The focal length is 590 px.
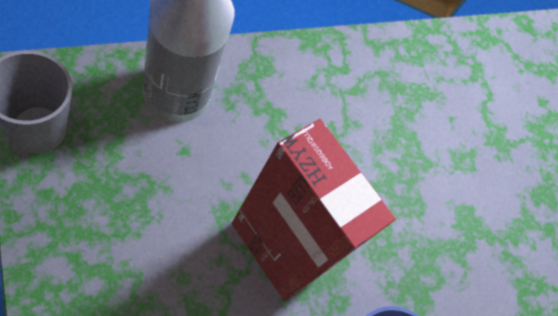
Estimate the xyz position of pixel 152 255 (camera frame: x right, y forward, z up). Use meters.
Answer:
(-0.113, 0.529, -0.088)

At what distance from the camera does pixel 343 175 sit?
0.404 meters

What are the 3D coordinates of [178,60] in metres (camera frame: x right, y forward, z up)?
(-0.084, 0.492, 0.081)

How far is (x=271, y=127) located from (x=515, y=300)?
30.4 cm

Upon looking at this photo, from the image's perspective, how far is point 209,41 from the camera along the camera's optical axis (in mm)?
474

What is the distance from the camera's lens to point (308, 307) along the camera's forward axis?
54.5cm

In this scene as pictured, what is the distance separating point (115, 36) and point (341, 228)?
1148 mm

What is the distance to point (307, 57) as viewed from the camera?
0.662m

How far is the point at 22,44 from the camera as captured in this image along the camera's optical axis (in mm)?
1331

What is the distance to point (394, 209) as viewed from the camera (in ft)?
2.002

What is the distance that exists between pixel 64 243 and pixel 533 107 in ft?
1.799

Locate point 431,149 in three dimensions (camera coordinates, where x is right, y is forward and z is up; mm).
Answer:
(167, 653, 10)

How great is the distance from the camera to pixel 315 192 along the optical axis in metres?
0.393

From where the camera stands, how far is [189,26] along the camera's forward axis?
461 millimetres

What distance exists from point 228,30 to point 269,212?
15.2 cm

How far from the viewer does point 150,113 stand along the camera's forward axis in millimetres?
585
